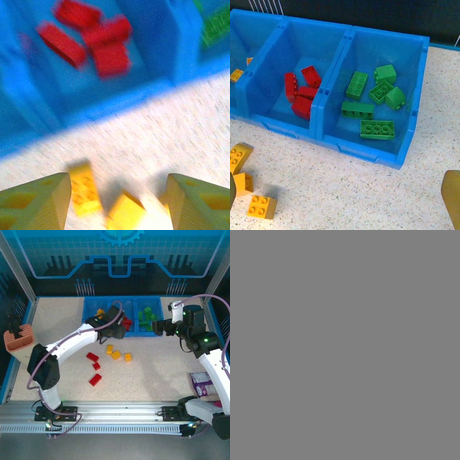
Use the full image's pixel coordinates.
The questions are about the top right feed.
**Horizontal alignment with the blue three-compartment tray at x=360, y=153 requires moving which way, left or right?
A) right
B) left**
A) right

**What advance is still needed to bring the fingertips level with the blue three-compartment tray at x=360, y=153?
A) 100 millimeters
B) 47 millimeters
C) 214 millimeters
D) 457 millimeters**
C) 214 millimeters

